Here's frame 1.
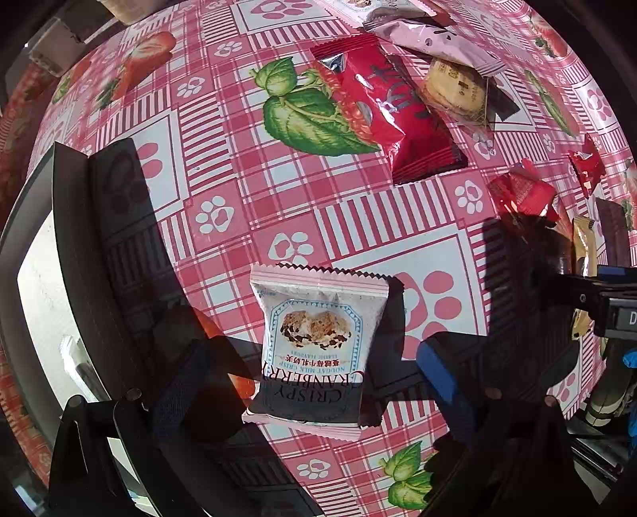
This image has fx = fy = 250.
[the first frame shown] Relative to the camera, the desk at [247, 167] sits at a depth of 9.0 centimetres.
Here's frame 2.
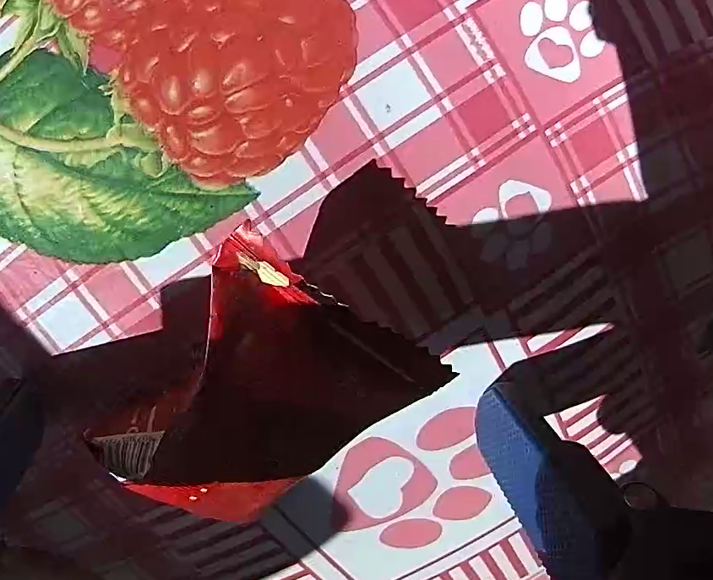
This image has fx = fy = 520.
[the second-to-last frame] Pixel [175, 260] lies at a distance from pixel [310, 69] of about 10.8 centimetres.
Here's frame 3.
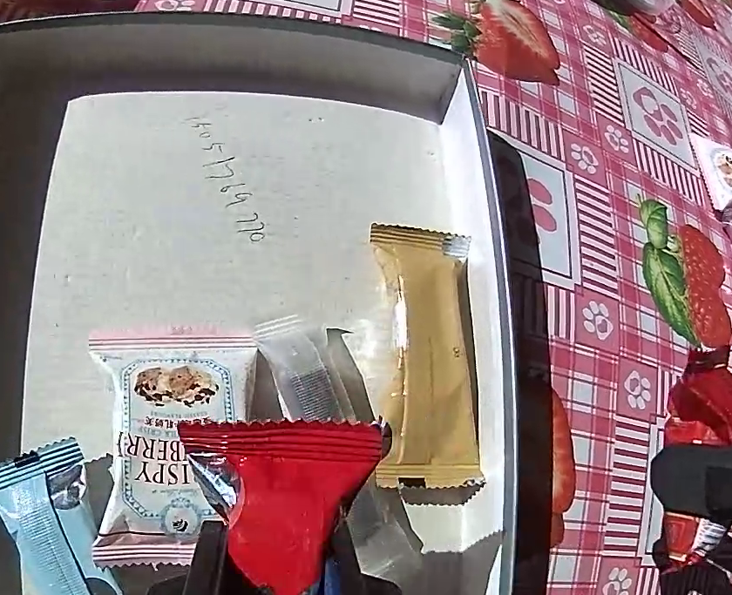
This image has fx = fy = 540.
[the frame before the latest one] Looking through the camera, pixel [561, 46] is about 9.9 centimetres away.
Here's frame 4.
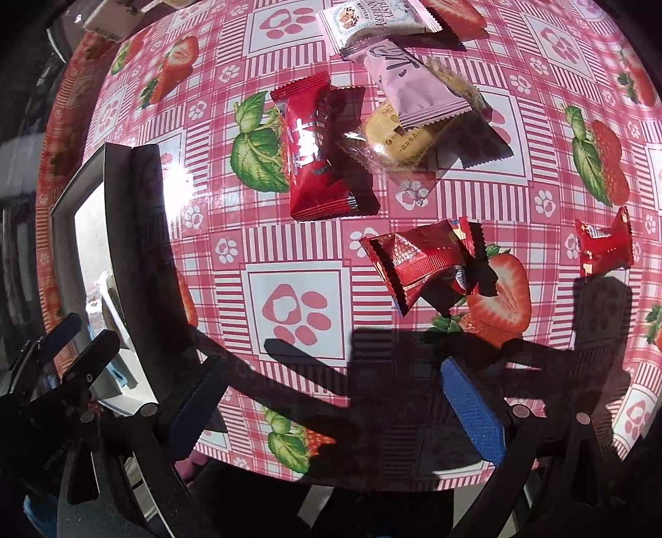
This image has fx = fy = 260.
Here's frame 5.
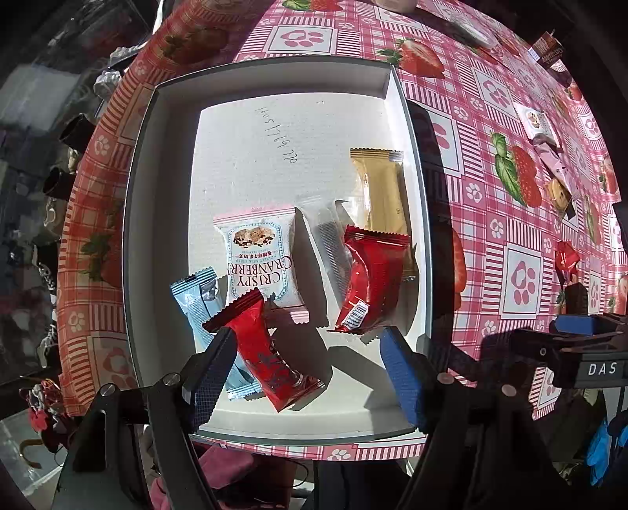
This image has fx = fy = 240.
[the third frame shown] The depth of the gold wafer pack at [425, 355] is 18.7 centimetres.
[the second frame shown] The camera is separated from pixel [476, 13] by 9.4 centimetres.
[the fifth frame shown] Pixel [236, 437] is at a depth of 14.2 centimetres.
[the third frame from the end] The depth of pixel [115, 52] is 19.4 centimetres.
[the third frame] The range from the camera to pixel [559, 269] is 24.4 centimetres.
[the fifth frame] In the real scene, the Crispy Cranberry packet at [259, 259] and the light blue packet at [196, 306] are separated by 5.5 centimetres, point to point.
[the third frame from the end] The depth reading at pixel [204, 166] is 20.3 centimetres.
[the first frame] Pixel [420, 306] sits 9.5 centimetres from the camera.
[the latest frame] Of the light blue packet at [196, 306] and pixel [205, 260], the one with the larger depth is pixel [205, 260].
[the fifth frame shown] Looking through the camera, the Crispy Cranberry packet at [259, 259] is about 15.4 centimetres away.
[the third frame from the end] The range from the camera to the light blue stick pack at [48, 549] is 13.3 centimetres.
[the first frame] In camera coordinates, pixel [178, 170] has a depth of 8.9 centimetres.
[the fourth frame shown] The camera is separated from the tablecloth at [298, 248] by 16.5 centimetres.
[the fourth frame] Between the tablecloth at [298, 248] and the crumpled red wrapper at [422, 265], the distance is 8.0 centimetres.
